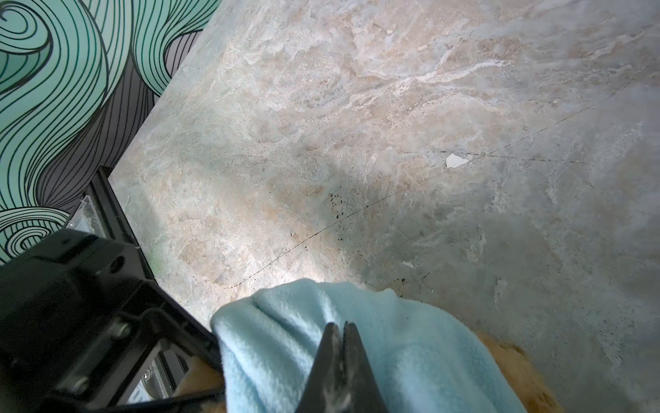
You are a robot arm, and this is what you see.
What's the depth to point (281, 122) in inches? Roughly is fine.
14 in

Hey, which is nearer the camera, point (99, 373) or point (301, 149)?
point (99, 373)

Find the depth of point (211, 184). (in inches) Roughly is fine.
15 in

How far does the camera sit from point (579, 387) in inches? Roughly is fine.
7 in

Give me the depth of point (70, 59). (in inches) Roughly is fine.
16 in

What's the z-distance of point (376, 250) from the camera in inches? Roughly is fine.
10 in

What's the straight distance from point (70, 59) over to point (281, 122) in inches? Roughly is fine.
17 in

